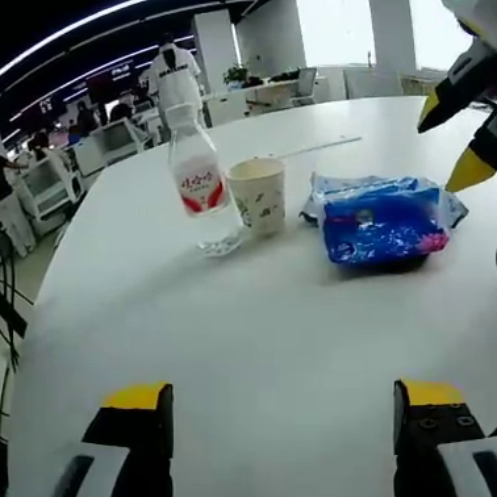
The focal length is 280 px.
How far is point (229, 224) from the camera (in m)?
0.35
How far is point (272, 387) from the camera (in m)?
0.19
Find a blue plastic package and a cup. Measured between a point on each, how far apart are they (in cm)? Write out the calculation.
Blue plastic package: pixel (378, 220), depth ≈ 27.4 cm
Cup: pixel (255, 179), depth ≈ 28.3 cm
Difference in the image plane ≈ 13.4 cm
Depth difference = 28.3 − 27.4 = 0.9 cm
Total distance = √(difference in the image plane² + depth difference²) = √(13.4² + 0.9²) = 13.4 cm
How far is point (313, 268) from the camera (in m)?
0.29
